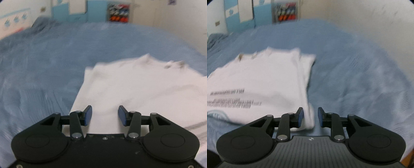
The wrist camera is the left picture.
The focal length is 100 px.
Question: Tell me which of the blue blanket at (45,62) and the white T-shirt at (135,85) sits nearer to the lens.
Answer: white T-shirt

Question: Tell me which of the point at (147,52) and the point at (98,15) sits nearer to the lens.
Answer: point at (147,52)

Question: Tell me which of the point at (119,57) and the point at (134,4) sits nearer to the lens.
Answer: point at (119,57)

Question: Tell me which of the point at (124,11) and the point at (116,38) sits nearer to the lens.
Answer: point at (116,38)

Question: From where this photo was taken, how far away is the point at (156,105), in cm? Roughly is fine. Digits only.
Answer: 17

